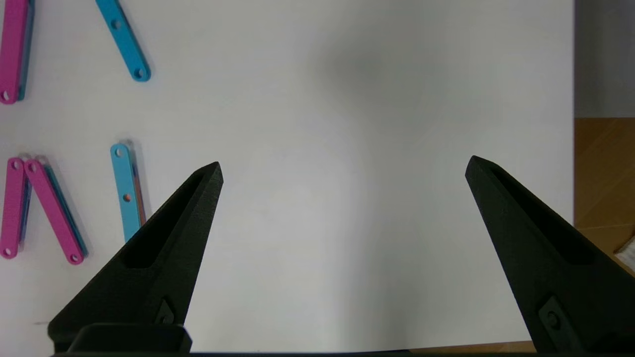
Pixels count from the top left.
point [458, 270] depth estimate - 0.34 m.
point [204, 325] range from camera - 0.38 m.
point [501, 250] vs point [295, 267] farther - Point [295, 267].
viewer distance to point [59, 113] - 0.35 m.
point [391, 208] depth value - 0.33 m.
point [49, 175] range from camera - 0.37 m.
